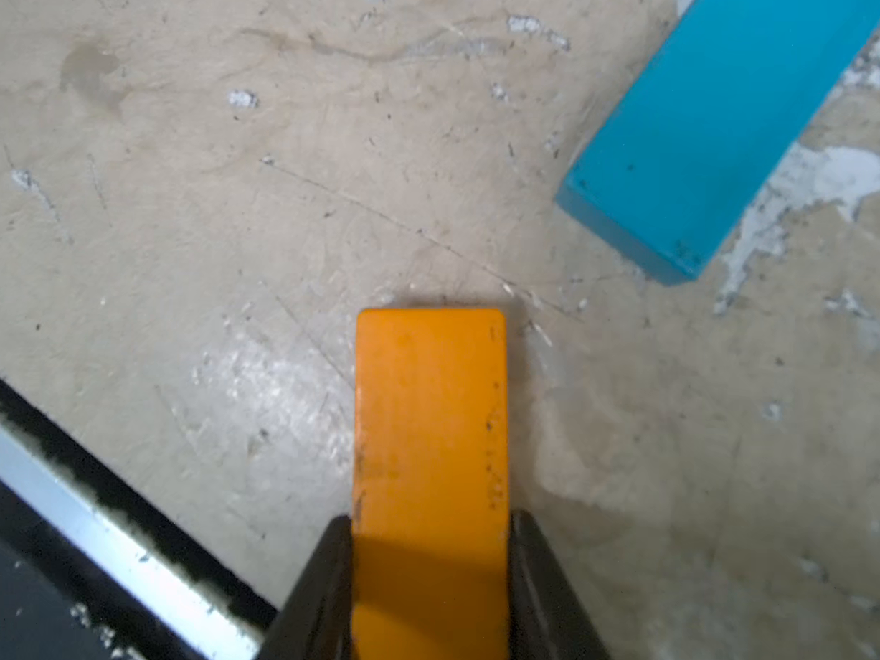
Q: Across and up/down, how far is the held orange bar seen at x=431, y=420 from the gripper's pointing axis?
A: Go 1 millimetre right and 25 millimetres up.
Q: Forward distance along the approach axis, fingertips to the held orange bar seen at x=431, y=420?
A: About 6 millimetres, forward only.
